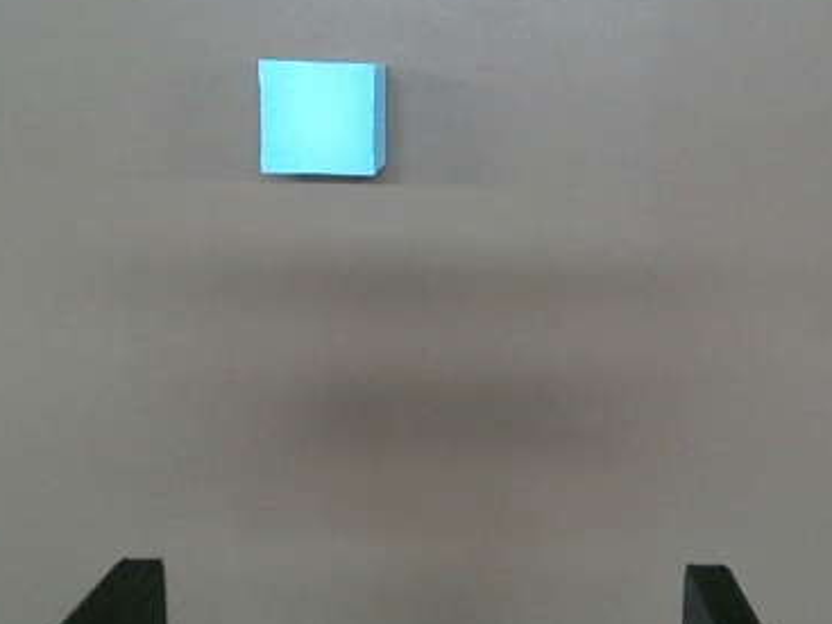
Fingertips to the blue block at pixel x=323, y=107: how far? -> roughly 0.357 metres
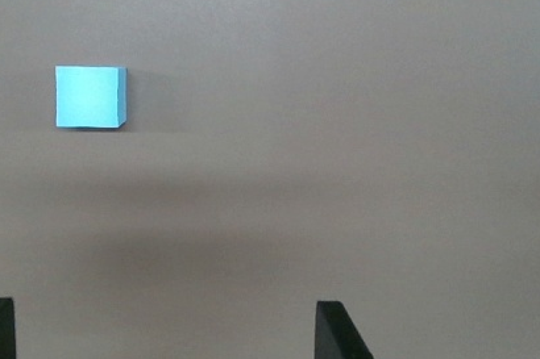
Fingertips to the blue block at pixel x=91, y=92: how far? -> roughly 0.377 metres
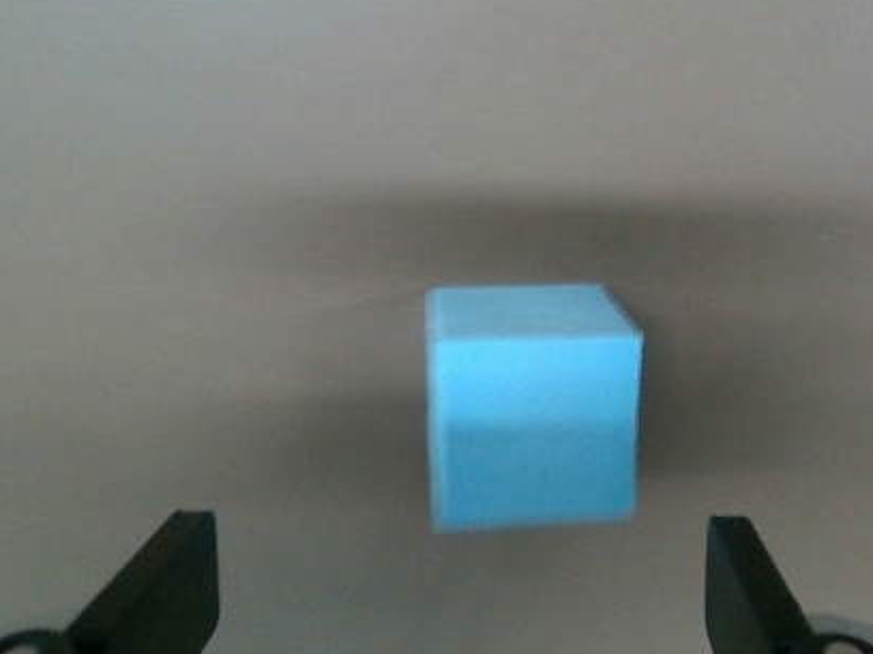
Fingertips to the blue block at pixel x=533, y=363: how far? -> roughly 0.066 metres
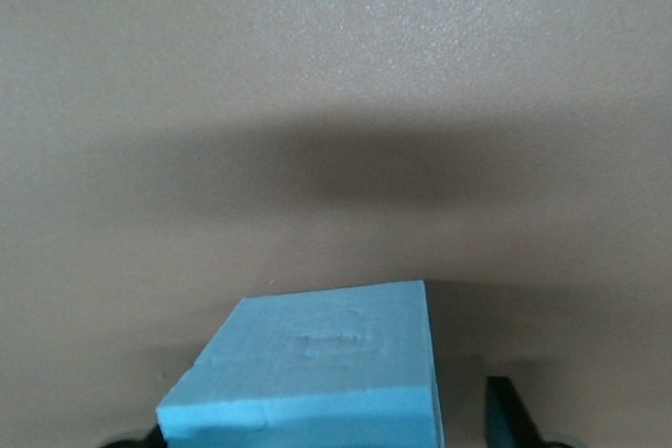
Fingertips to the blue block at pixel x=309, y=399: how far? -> roughly 0.068 metres
